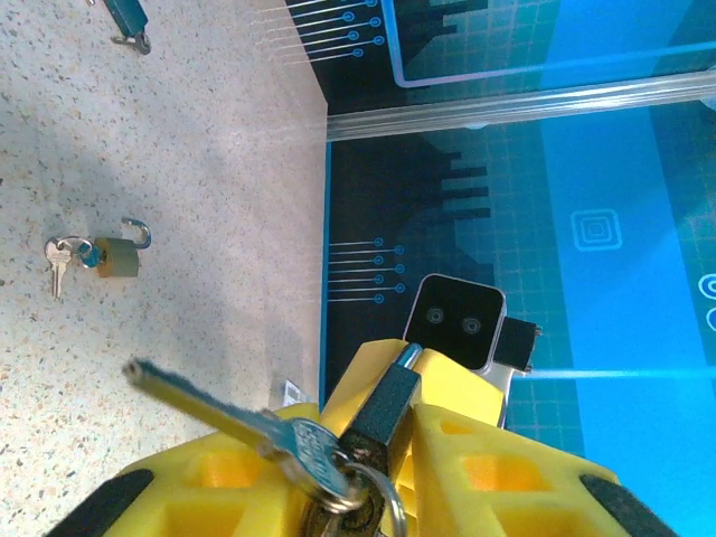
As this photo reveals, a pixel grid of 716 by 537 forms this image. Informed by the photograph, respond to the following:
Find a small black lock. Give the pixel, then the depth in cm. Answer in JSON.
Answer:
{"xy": [378, 410], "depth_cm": 8.9}

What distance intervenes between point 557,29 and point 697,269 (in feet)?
1.47

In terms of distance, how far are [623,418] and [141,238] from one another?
2.321 ft

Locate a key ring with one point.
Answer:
(391, 497)

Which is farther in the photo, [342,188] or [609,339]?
[342,188]

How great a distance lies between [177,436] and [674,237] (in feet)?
2.59

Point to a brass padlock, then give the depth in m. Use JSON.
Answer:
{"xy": [115, 256], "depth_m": 0.263}

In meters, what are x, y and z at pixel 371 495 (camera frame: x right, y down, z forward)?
(0.002, 0.039, 0.075)

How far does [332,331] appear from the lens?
78.9cm

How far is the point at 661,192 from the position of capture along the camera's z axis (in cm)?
74.4

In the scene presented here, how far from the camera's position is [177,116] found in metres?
0.35

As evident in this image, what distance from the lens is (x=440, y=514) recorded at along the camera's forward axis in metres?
0.06

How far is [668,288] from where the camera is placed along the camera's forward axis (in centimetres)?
69.8

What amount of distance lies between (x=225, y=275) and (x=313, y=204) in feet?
1.09

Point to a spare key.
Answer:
(191,394)

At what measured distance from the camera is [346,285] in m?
0.81

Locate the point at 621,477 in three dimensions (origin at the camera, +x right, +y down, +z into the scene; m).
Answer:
(0.390, 0.310, 0.638)

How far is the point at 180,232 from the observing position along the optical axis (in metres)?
0.35

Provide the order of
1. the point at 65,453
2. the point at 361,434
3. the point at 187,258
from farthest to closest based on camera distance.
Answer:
1. the point at 187,258
2. the point at 65,453
3. the point at 361,434

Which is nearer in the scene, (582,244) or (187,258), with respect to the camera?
(187,258)

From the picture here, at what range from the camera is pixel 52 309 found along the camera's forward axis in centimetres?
22.9
